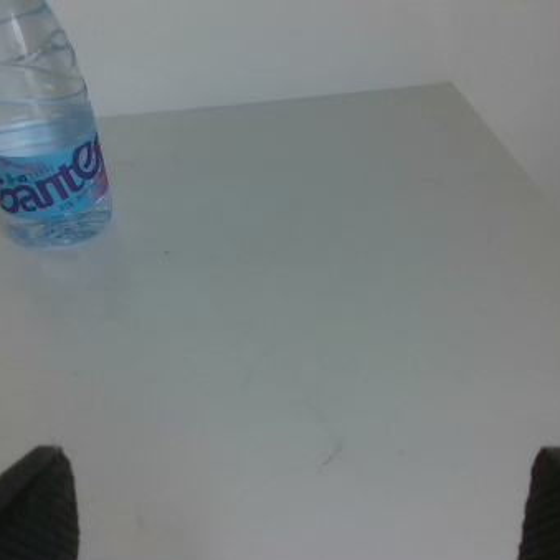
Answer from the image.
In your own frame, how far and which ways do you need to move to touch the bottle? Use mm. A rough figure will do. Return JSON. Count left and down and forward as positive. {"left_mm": 135, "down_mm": -40, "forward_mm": 318}
